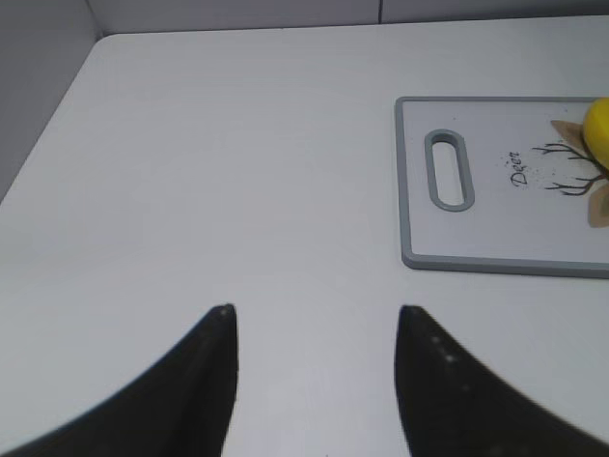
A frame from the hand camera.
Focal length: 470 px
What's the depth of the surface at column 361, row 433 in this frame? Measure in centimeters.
32.8 cm

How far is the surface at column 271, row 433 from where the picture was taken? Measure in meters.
0.332 m

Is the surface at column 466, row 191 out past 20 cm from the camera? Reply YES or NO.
YES

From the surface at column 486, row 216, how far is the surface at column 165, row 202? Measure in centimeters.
30.6 cm

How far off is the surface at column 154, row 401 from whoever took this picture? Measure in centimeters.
7.7 cm

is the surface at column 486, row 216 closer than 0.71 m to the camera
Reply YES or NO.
YES

